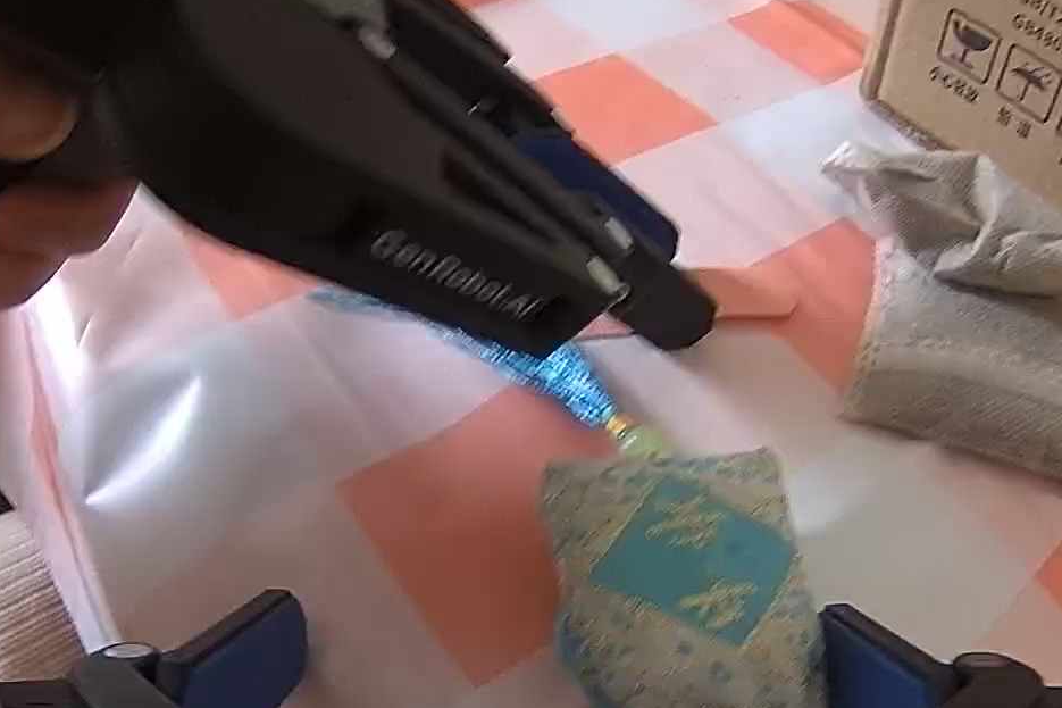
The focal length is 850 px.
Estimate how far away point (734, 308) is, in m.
0.216
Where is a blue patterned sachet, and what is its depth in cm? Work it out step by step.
Location: (693, 598)
Edges: (572, 674), (813, 599)
Apparent size = sqrt((813 - 572)^2 + (674 - 599)^2) = 252 px
Real size ≈ 4.3 cm
Distance = focal length * real size / apparent size = 850 * 4.3 / 252 = 14.5 cm
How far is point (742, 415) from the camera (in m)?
0.195
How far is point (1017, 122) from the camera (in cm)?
23.4
